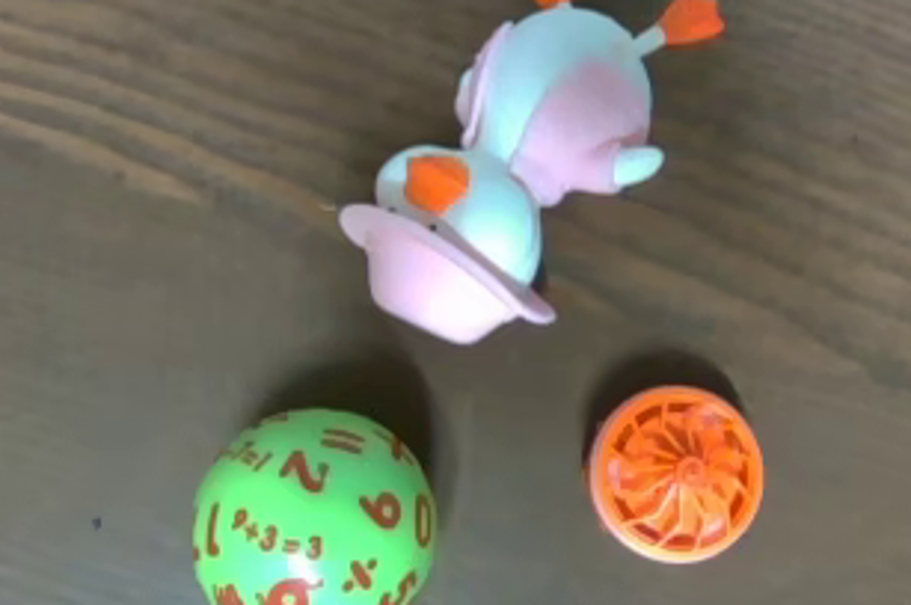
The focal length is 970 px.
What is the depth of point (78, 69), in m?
0.303
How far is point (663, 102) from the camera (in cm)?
31.9
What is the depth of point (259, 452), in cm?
24.2
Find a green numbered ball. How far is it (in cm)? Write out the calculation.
Position in the image: (316, 514)
Edge pixels: (194, 533), (434, 533)
Apparent size = 434 − 194 = 240 px
True size ≈ 6.0 cm
Depth = focal length × true size ÷ apparent size = 970 × 6.0 ÷ 240 = 24.2 cm
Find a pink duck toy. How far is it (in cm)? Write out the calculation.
Position in the image: (553, 87)
Edge pixels: (400, 319), (646, 30)
Apparent size = √((646 − 400)² + (319 − 30)²) = 380 px
True size ≈ 10.9 cm
Depth = focal length × true size ÷ apparent size = 970 × 10.9 ÷ 380 = 27.8 cm
